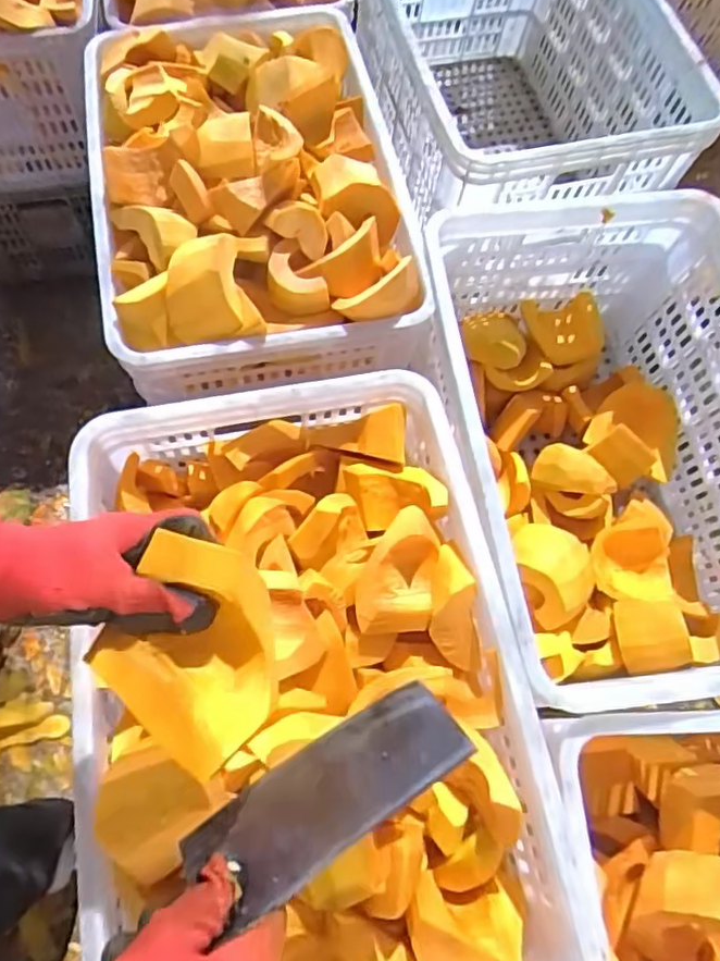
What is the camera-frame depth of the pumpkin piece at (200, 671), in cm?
38.6
